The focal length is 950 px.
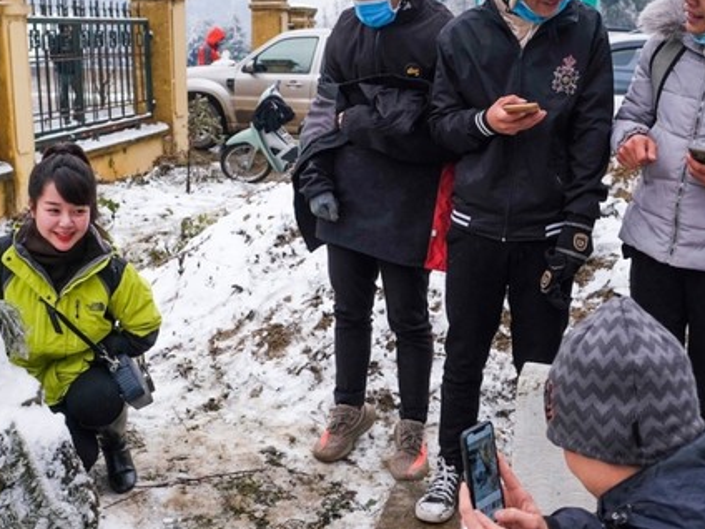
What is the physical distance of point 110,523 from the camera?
3.20 m

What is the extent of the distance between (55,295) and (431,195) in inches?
52.8

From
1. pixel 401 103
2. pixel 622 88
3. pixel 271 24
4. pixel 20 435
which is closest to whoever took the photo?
pixel 20 435

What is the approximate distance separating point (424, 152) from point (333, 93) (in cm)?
46

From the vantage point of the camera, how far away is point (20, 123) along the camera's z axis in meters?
8.11

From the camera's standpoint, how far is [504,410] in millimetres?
4065

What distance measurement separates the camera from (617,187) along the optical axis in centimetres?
525

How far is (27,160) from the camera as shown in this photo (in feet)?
27.0

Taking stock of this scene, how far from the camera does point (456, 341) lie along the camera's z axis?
10.5 feet

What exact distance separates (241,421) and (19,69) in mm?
5137

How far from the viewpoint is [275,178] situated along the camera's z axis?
10.6m

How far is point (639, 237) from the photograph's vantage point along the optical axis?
9.97 ft

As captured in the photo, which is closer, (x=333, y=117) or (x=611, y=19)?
(x=333, y=117)

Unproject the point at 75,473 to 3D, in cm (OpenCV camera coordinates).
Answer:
(-85, 64, 284)

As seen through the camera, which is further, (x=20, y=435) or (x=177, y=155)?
(x=177, y=155)

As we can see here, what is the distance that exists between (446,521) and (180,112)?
905cm

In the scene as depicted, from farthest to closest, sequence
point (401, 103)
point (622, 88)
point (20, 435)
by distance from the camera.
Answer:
1. point (622, 88)
2. point (401, 103)
3. point (20, 435)

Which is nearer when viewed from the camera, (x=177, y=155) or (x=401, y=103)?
(x=401, y=103)

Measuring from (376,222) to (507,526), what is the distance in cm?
166

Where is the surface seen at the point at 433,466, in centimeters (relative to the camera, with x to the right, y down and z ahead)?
(31, 78, 372)

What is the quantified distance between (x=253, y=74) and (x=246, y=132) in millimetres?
2346

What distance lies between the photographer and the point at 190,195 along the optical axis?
969 cm

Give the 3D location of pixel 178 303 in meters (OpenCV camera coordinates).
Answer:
(-0.99, 0.22, 5.39)
